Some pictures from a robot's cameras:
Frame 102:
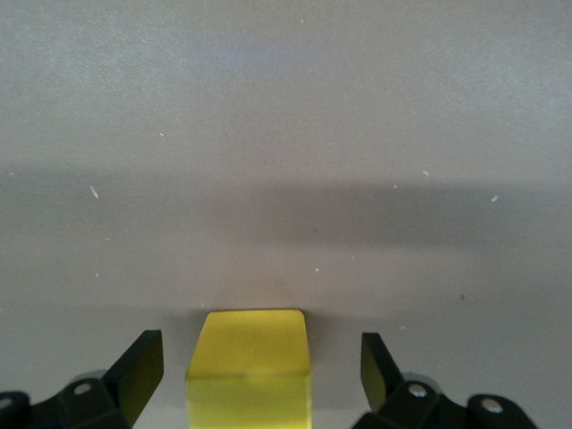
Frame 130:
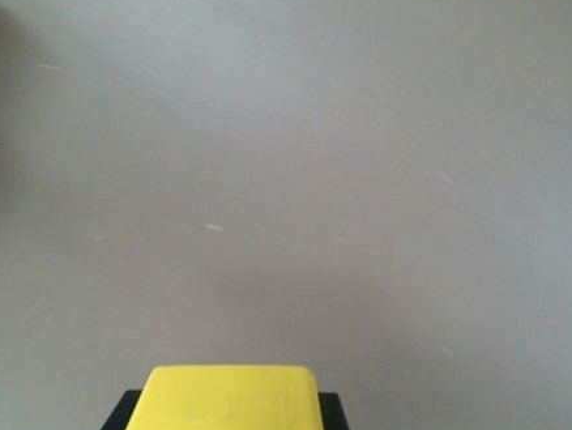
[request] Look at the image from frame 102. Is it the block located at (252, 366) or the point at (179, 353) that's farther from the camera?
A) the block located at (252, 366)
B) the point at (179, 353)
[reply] B)
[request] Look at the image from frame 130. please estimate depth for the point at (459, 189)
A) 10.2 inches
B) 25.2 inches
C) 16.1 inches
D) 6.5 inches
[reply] C)
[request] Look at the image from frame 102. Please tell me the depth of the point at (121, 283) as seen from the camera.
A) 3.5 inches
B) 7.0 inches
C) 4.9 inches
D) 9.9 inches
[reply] B)
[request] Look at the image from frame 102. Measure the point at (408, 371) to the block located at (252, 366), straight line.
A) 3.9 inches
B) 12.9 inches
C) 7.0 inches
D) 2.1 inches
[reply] A)
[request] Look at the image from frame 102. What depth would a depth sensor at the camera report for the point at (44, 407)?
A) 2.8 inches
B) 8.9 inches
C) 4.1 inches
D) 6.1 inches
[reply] C)
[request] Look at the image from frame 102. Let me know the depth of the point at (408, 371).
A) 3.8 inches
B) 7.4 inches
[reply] B)
